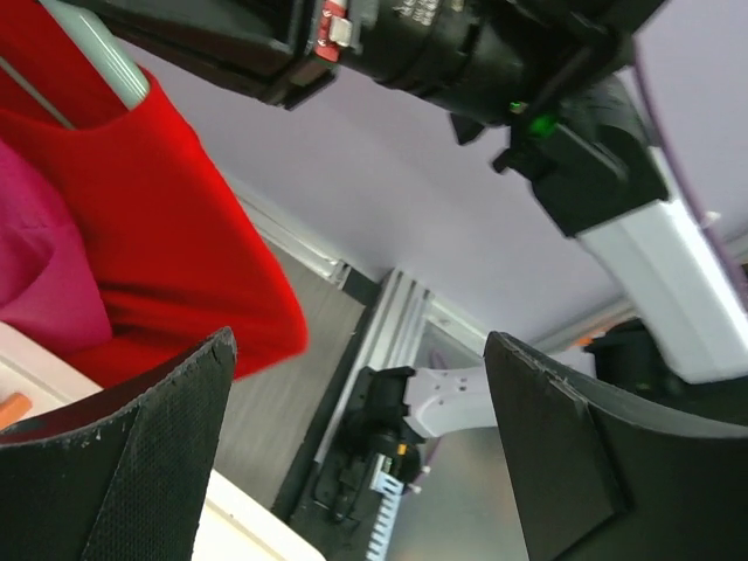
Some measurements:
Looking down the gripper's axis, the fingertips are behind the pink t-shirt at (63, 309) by 7.4 cm.
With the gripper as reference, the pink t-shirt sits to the left.
